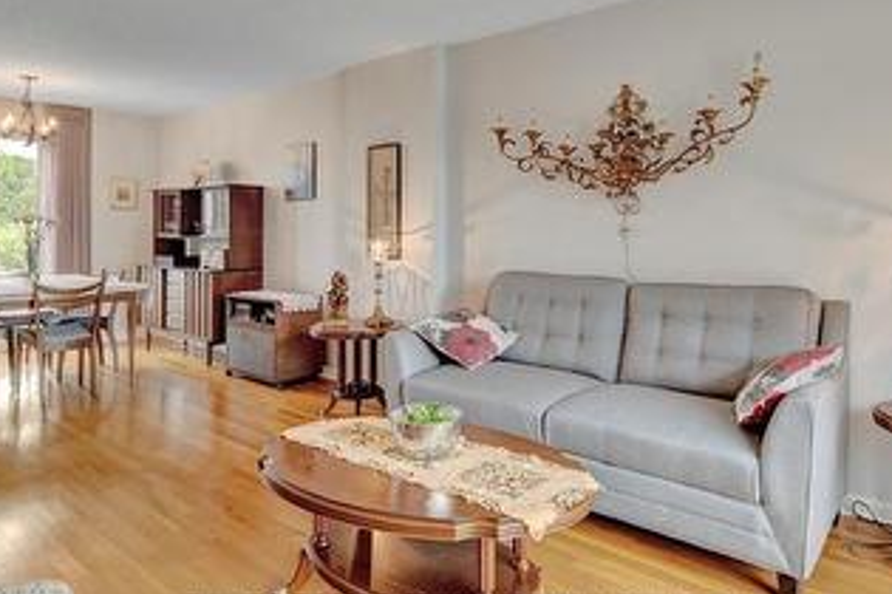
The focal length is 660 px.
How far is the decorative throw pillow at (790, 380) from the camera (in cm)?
228.8
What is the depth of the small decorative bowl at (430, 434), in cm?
209.6
